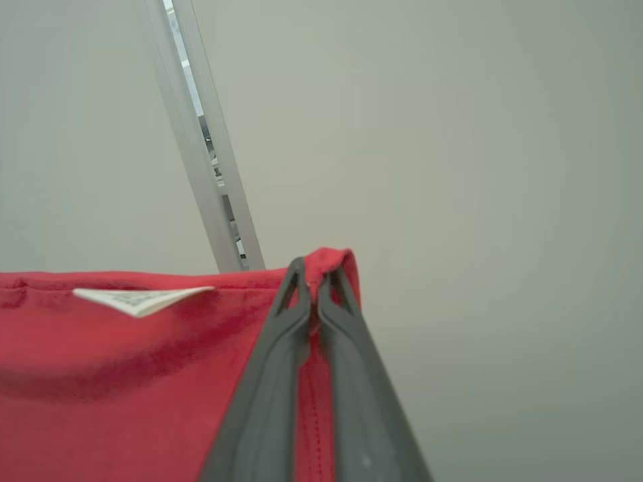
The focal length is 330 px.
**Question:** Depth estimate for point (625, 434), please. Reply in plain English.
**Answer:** Maybe 19.3 in.

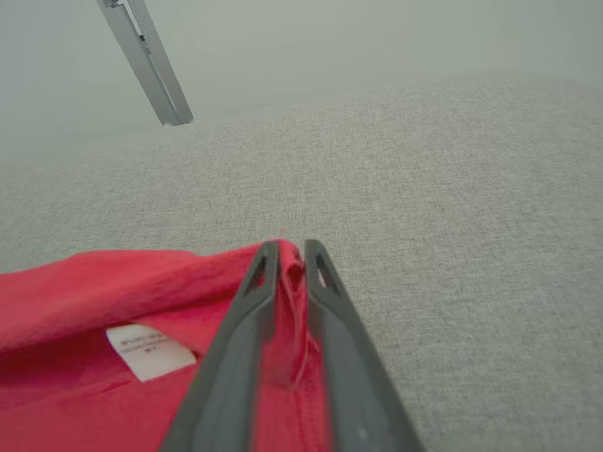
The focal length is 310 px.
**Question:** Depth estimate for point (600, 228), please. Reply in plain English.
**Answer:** Maybe 7.0 in.

